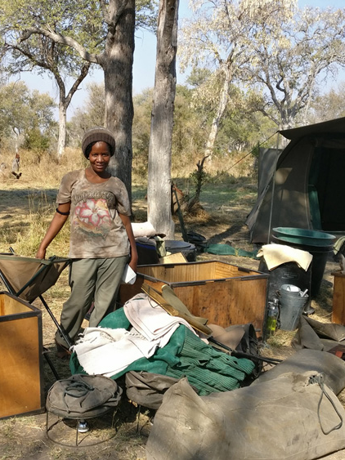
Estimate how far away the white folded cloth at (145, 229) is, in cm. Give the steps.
Edges: (132, 231), (155, 229)
Actual span ≈ 26.3 cm
Span in pixels = √((155 - 132)² + (231 - 229)²) = 23 px
Focal length ≈ 540 px
Depth = focal length × actual span / span in pixels = 540 × 26.3 / 23 = 617.5 cm
